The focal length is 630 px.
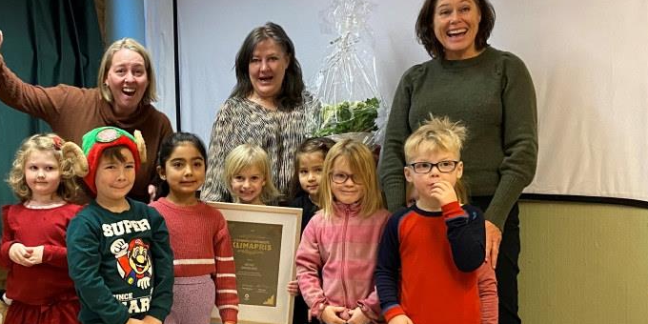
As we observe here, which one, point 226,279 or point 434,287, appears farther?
point 226,279

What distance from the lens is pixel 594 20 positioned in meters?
2.16

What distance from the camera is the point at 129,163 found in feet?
5.68

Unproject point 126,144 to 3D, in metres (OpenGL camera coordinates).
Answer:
(-0.55, 0.05, -1.73)

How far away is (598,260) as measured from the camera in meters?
2.18

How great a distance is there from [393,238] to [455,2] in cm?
78

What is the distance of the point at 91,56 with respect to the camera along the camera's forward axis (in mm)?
3299

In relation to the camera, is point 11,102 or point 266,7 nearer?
point 11,102

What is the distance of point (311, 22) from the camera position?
2.84m

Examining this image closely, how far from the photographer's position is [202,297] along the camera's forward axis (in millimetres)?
1933

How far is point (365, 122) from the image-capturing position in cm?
221

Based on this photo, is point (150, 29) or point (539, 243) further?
point (150, 29)

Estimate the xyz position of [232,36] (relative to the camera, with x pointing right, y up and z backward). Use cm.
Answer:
(-46, 62, -310)

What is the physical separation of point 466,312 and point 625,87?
1.01 m

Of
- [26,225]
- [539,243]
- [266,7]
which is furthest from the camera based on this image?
[266,7]

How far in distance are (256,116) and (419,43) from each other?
0.68 m

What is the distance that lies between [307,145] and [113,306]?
854mm

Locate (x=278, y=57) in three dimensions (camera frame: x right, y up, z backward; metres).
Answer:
(-0.17, 0.39, -2.31)

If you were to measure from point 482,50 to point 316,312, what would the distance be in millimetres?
964

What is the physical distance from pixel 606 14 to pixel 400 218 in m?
1.07

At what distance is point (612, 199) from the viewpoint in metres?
2.15

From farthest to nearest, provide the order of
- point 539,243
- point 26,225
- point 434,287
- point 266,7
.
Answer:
point 266,7, point 539,243, point 26,225, point 434,287

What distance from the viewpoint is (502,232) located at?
1918 mm
